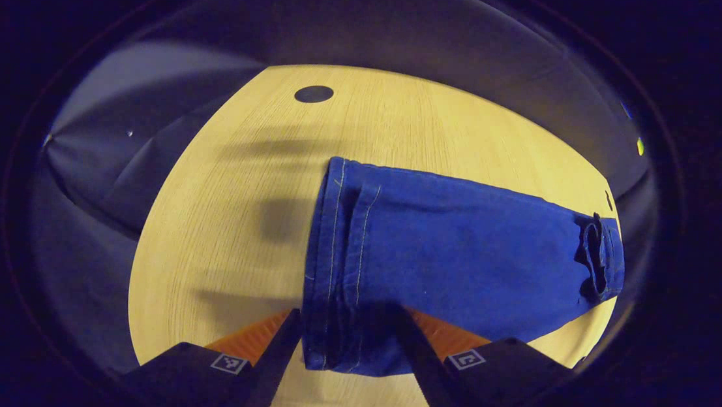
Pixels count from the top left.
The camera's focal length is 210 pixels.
Of point (487, 268) and point (348, 117), the one sitting further away is point (348, 117).
The actual distance between point (519, 193) and point (458, 221) is close to 12 cm.
Point (348, 117) and point (349, 157) sit about 7 cm from each other.
Point (208, 196) appears at a camera distance of 18 cm.
